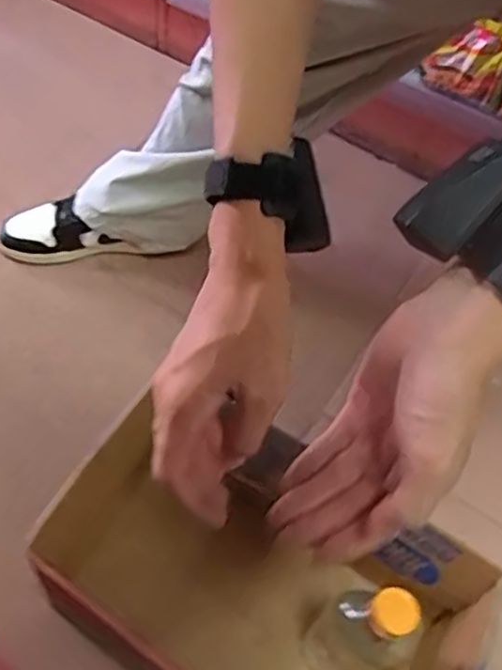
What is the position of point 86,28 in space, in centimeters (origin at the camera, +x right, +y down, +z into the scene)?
(-32.5, -60.7, 128.8)

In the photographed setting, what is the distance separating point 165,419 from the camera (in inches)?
15.12

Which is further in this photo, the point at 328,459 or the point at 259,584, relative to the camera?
the point at 259,584

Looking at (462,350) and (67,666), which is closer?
(462,350)

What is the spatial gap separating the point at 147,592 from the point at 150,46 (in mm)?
942

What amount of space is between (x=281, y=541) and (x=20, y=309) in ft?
1.515

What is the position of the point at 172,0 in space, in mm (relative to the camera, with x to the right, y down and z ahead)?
(-133, -571, 1114)

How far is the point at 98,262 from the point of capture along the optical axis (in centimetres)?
99.3

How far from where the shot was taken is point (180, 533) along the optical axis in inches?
33.45

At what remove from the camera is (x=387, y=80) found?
72.3 centimetres

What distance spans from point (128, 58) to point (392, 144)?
0.531 m

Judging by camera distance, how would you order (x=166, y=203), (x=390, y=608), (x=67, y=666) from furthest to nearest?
(x=166, y=203) > (x=67, y=666) > (x=390, y=608)

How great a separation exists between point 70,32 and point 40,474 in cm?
89.8

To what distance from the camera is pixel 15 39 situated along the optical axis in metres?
1.309

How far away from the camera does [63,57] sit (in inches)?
51.21

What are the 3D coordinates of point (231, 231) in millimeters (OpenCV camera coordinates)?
(-11, -57, 374)

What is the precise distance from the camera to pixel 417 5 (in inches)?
24.02

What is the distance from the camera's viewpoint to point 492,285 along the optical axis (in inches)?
14.48

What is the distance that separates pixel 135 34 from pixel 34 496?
3.021 ft

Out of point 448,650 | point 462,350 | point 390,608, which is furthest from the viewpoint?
point 448,650

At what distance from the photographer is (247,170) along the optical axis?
368 millimetres

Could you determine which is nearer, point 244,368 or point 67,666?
point 244,368

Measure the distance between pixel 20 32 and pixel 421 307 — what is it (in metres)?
1.235
